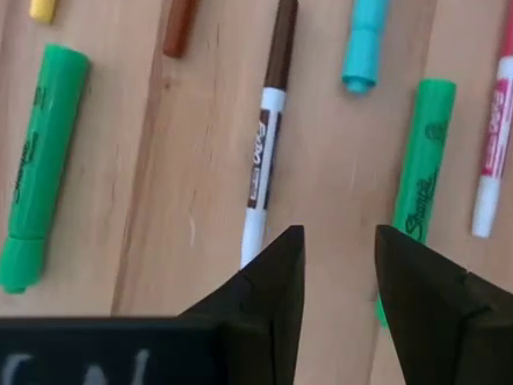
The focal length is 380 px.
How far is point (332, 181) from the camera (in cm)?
19.1
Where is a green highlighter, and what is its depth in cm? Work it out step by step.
Pixel: (62, 81)
Edge pixels: (13, 293), (69, 49)
Apparent size = sqrt((69 - 13)^2 + (293 - 49)^2) = 250 px
True size: about 11.9 cm
Distance = focal length * true size / apparent size = 380 * 11.9 / 250 = 18.1 cm
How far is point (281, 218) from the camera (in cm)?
19.1
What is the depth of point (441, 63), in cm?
19.1
